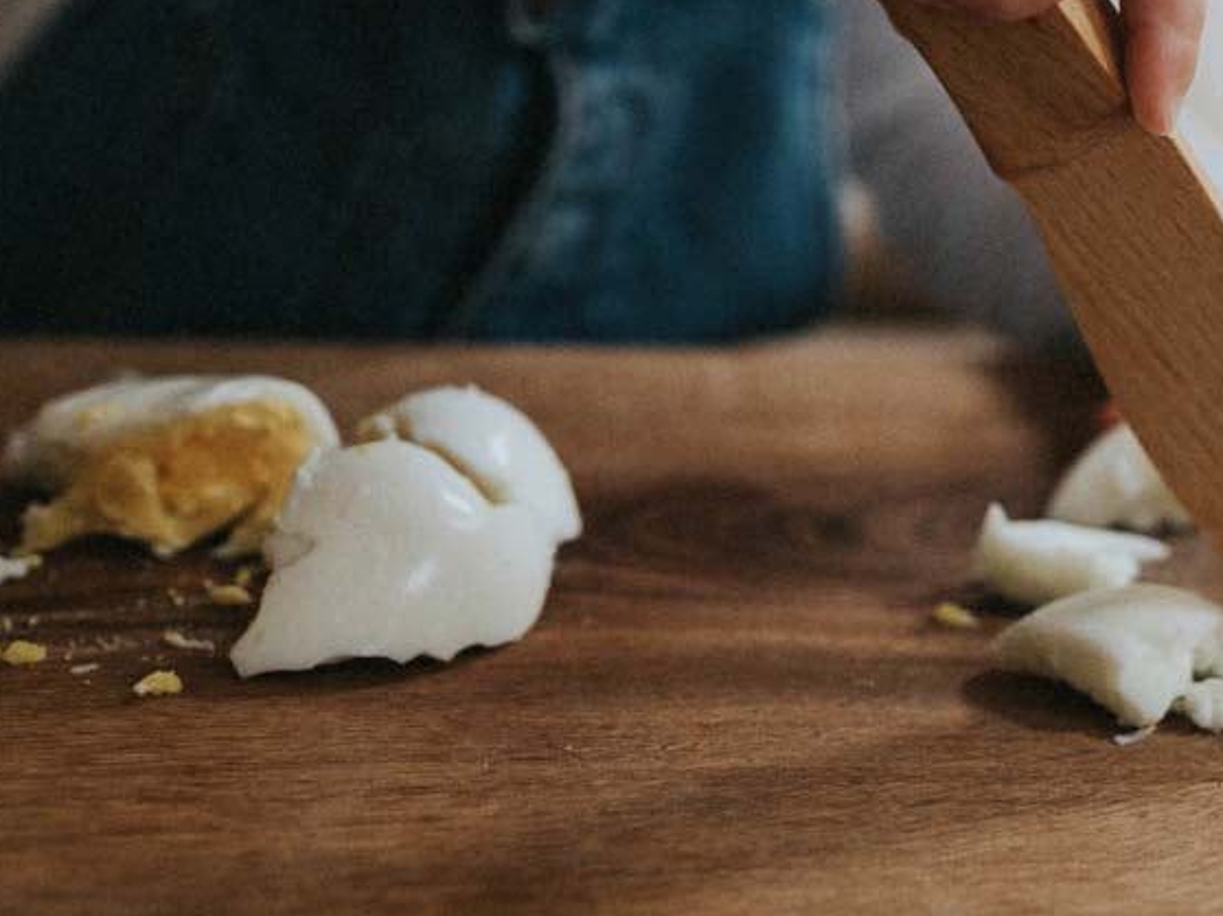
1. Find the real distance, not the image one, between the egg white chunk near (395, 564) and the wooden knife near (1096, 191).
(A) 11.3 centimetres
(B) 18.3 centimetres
A
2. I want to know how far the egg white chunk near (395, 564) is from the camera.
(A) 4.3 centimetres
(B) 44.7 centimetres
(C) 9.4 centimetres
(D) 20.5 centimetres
B
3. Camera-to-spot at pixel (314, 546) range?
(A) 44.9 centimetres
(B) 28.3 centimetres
A
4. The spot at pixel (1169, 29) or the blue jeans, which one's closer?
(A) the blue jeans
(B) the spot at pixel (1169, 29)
B
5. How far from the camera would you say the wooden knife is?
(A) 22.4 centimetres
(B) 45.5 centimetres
B
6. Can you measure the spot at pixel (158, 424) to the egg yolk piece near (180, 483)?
1.1 centimetres
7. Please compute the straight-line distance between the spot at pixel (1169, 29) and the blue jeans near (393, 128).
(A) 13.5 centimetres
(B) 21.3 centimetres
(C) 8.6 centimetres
B
